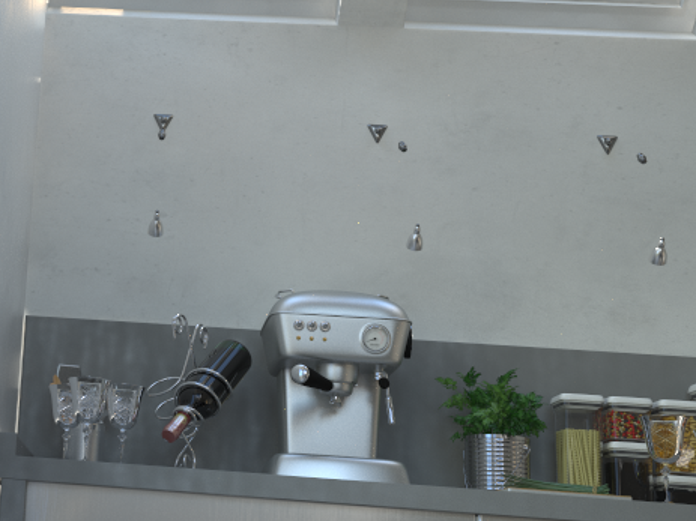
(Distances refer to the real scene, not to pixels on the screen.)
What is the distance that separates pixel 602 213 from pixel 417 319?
1.88 ft

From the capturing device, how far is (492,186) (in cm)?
371

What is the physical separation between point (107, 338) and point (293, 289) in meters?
0.51

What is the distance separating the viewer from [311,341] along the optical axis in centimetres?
314

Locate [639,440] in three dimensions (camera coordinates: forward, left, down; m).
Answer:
(3.45, -0.68, 0.44)

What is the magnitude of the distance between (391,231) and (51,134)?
953 millimetres

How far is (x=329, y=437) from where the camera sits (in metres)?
3.25

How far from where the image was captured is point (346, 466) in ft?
10.0

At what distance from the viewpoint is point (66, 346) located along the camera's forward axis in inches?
134

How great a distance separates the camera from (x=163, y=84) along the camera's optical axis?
3.65 metres

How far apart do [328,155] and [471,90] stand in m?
0.43

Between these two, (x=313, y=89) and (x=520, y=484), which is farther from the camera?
(x=313, y=89)

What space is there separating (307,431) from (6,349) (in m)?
0.75

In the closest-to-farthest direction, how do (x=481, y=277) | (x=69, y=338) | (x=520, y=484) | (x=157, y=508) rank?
(x=157, y=508) < (x=520, y=484) < (x=69, y=338) < (x=481, y=277)

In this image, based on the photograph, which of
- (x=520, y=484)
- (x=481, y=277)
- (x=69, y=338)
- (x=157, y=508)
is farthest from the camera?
(x=481, y=277)

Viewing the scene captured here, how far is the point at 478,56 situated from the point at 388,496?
143 cm

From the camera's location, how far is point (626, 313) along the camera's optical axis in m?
3.68

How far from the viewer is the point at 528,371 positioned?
3.59 metres

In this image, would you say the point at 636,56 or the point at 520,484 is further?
the point at 636,56

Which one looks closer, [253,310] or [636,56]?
[253,310]

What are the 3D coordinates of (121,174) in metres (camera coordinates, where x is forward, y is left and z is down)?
(3.56, 0.61, -0.23)

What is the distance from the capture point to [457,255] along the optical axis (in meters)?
3.65

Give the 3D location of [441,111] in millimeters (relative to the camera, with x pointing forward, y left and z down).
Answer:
(3747, -245, -405)
